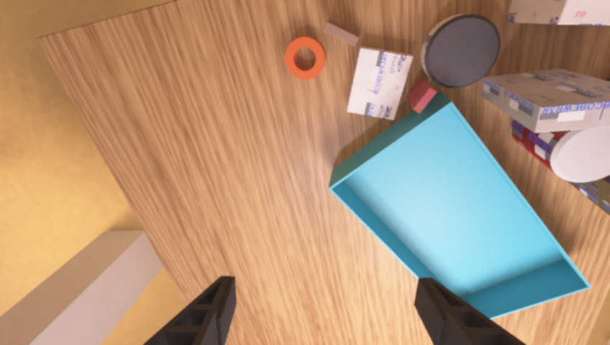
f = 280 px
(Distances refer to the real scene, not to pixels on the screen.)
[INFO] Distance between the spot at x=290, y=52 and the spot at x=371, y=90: 12.4 centimeters
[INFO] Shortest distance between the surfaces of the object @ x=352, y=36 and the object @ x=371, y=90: 0.8 centimeters
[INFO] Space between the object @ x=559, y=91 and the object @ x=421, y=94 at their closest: 7.1 centimeters
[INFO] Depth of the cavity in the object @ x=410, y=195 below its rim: 5.9 centimeters
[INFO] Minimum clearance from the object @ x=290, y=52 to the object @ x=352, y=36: 2.0 centimeters
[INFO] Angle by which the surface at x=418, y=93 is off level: 90 deg
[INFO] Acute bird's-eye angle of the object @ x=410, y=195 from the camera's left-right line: 46 deg
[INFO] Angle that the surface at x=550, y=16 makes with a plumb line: 0 deg
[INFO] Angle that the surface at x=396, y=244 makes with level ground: 90 deg
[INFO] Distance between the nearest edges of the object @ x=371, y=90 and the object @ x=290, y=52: 4.4 centimeters
